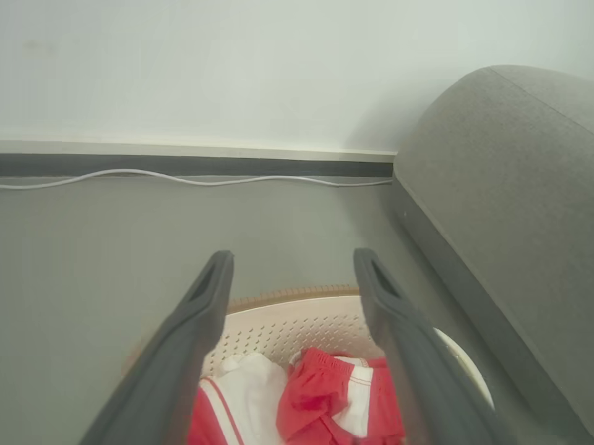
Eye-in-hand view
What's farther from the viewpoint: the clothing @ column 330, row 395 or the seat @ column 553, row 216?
seat
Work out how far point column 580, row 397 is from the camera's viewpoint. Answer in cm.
31.5
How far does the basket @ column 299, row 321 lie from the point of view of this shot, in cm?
33.3
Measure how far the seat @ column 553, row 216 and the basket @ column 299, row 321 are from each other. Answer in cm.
32.6
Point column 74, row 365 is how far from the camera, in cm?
33.0
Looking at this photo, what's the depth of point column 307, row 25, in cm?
46.7
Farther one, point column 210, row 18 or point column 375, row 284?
point column 210, row 18
